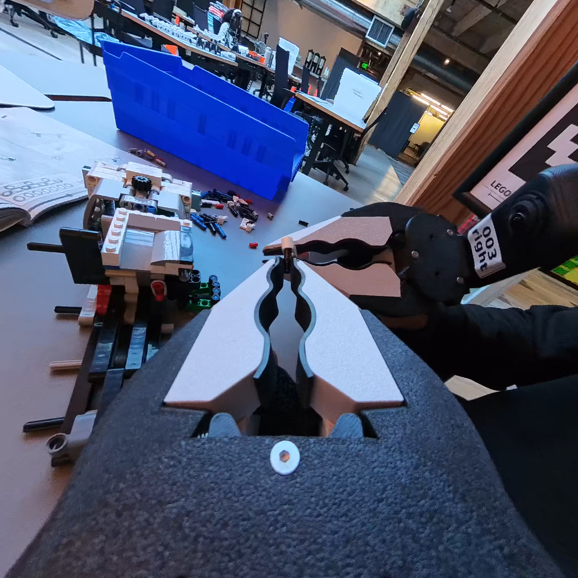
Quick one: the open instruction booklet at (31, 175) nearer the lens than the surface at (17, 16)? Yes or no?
yes

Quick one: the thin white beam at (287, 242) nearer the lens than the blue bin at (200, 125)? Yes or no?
yes

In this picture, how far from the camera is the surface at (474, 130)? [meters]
I'd say 0.59 m.

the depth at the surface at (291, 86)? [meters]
It's roughly 4.94 m from the lens.

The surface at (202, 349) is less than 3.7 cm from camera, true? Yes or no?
no

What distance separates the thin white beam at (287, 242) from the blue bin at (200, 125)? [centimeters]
That's roughly 32 cm.

